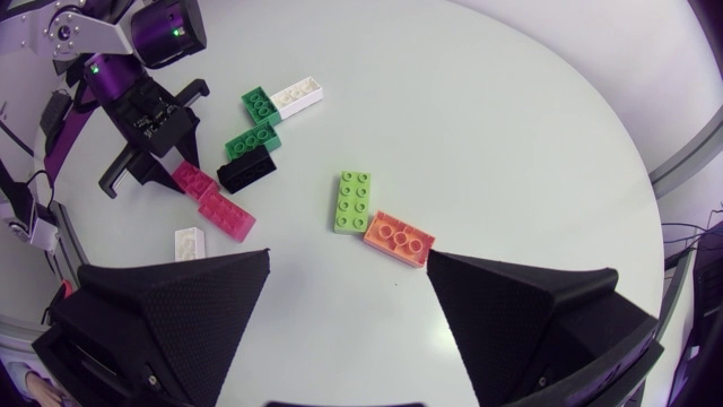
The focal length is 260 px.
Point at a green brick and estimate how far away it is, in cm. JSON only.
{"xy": [355, 182], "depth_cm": 26.2}
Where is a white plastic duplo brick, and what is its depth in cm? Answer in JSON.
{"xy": [302, 94], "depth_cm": 32.1}
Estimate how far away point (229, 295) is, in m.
0.075
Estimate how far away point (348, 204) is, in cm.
25.0
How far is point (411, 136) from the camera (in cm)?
30.6
